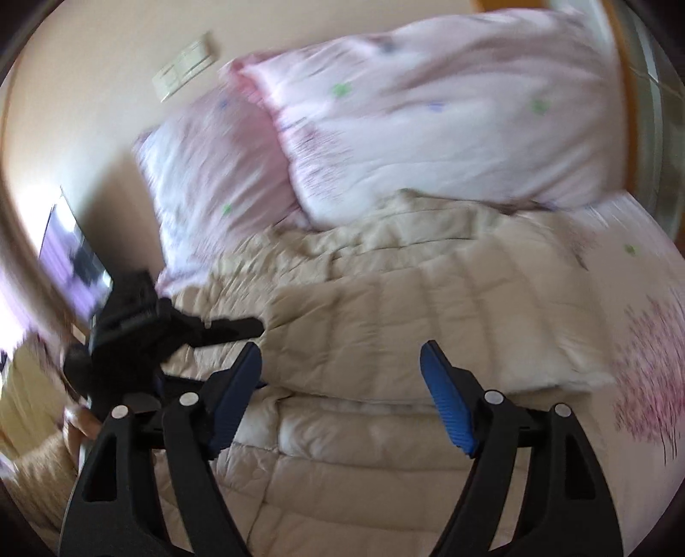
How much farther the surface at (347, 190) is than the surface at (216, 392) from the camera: thirty centimetres.
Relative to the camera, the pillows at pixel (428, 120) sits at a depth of twenty-six centimetres.
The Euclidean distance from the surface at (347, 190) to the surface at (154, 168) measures forty-seven centimetres.
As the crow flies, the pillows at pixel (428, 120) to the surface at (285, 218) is twenty-nine centimetres.
